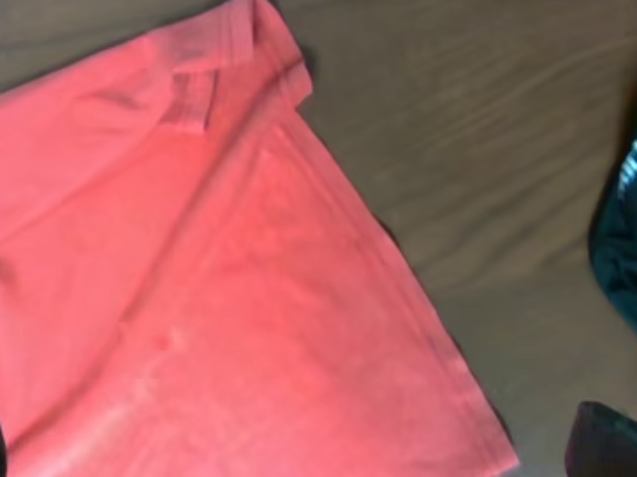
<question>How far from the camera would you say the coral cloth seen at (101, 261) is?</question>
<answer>0.371 m or so.</answer>
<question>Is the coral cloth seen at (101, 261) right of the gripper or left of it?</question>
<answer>From what I can see, left.</answer>
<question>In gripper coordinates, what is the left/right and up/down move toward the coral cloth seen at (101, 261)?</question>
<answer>It's 0.119 m to the left and 0.094 m down.</answer>
